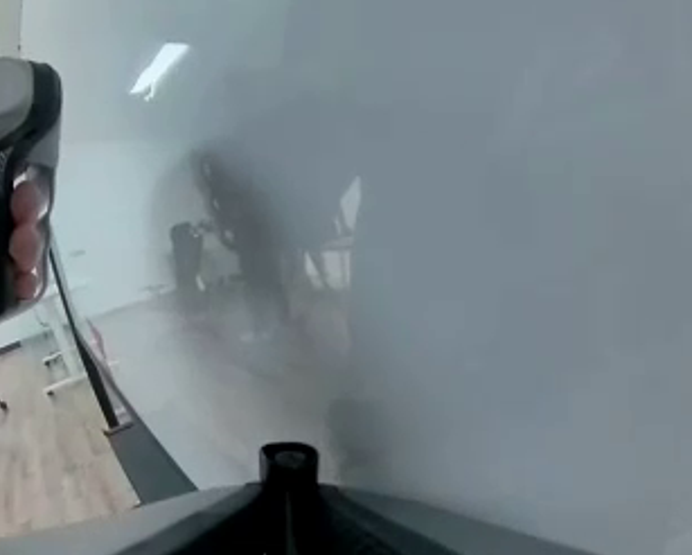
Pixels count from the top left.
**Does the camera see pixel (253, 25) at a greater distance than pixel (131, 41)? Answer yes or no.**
no

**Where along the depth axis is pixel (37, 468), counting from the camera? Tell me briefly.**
It's roughly 156.6 cm from the lens.

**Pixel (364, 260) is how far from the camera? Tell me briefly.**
About 9.1 cm from the camera.

